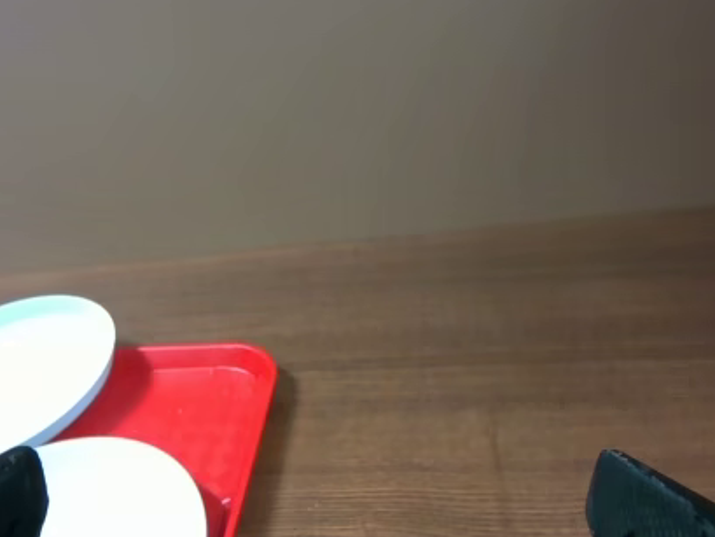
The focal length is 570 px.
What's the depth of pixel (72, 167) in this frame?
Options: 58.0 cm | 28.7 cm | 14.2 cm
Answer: 58.0 cm
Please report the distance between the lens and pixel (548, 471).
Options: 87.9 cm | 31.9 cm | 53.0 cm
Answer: 31.9 cm
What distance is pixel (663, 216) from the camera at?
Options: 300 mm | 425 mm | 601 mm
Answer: 601 mm
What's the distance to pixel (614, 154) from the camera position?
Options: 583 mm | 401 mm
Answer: 583 mm
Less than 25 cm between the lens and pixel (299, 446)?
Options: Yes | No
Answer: No
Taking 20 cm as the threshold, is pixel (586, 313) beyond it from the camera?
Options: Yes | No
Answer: Yes
